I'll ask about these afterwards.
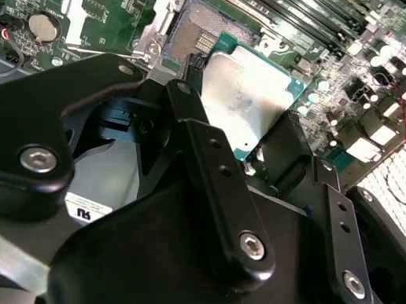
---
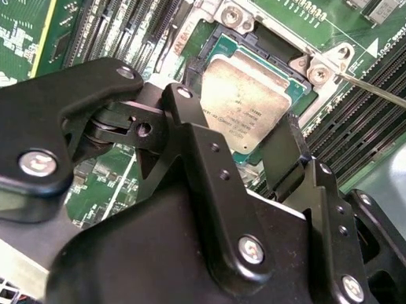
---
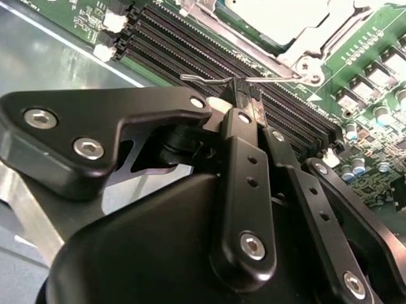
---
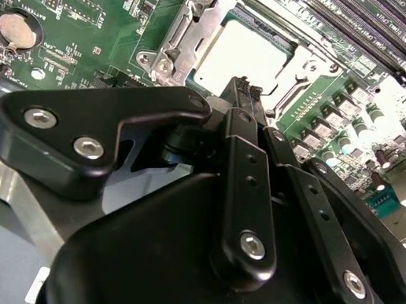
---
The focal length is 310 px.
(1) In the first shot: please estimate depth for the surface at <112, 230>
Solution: 64 millimetres
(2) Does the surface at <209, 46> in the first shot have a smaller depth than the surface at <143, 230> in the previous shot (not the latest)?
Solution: no
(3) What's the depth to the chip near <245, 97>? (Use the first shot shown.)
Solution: 148 millimetres
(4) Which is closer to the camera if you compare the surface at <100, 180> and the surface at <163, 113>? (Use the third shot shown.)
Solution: the surface at <100, 180>
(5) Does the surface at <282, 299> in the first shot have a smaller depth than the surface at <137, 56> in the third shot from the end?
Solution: yes
